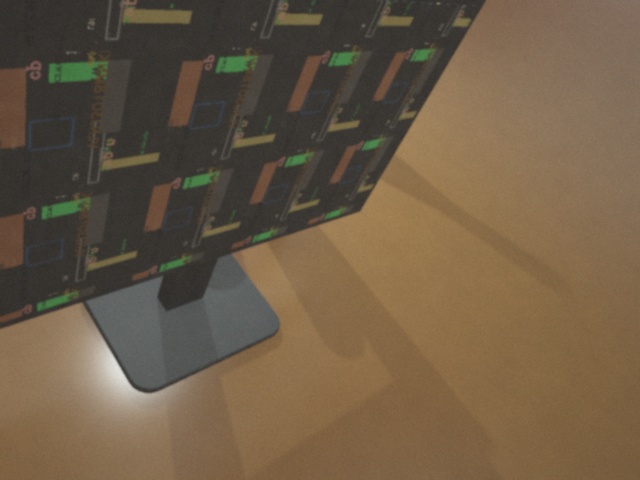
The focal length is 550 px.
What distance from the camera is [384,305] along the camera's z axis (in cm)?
87.0

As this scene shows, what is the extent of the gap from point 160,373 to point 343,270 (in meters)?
0.353

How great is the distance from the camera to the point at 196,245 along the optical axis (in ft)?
1.992

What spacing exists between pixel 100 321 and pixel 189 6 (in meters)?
0.419

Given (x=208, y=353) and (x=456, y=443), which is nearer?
(x=208, y=353)

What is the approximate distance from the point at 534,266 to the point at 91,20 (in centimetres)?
98.1

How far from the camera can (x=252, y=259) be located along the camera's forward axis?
830 millimetres

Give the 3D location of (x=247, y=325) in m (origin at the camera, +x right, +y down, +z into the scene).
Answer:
(-0.097, 0.115, 0.732)

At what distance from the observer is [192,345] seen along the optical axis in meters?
0.680

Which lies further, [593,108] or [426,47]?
[593,108]

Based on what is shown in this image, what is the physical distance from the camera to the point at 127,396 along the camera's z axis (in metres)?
0.616

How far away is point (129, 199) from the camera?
481mm

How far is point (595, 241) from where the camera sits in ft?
4.187

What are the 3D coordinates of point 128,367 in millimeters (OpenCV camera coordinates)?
(-221, 147, 629)

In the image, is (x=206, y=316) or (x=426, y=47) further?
(x=206, y=316)

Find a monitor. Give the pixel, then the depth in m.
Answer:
(193,154), 0.490 m

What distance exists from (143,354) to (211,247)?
6.03 inches

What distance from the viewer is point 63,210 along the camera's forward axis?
44.1 cm
